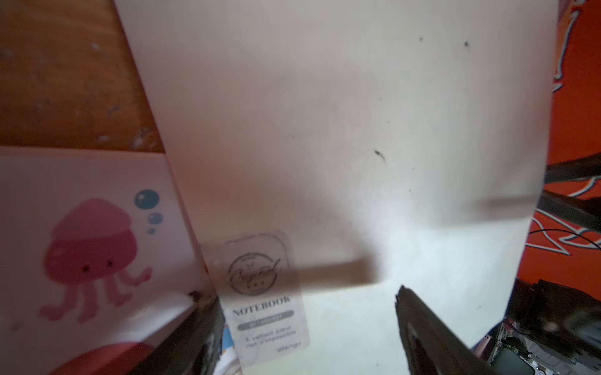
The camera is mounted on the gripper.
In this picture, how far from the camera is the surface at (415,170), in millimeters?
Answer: 92 millimeters
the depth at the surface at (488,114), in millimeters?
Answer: 93 millimeters
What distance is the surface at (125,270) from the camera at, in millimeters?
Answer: 72 millimeters
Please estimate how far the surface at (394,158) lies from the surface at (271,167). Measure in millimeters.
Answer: 51 millimeters
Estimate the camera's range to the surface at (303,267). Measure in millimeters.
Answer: 105 millimeters
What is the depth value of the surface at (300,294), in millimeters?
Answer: 110 millimeters
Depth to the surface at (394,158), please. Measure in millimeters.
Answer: 88 millimeters
